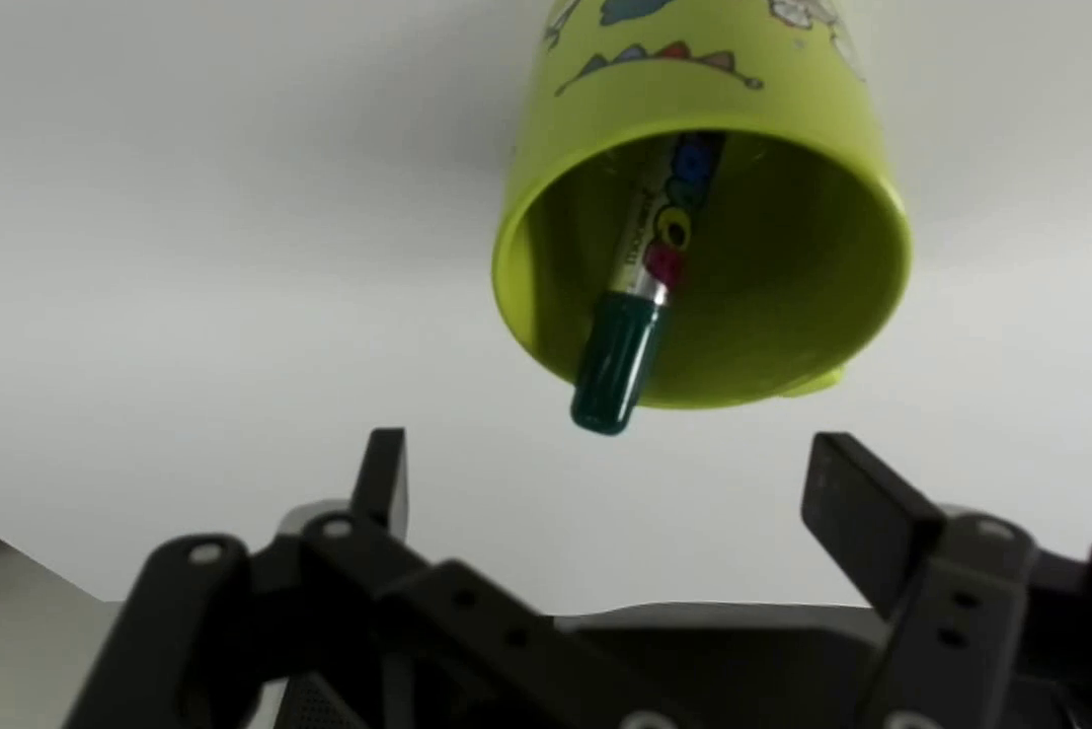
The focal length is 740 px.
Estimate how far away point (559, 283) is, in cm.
20.6
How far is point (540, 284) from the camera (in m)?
0.195
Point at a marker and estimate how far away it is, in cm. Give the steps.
Position in the image: (676, 178)
Endpoints: (614, 268), (674, 288)
Apparent span = sqrt((674 - 614)^2 + (288 - 268)^2) = 63 px
Real span: about 1.6 cm
Depth = focal length * real span / apparent span = 740 * 1.6 / 63 = 18.8 cm
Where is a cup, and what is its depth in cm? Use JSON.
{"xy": [653, 67], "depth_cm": 15.7}
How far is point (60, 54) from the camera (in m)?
0.252
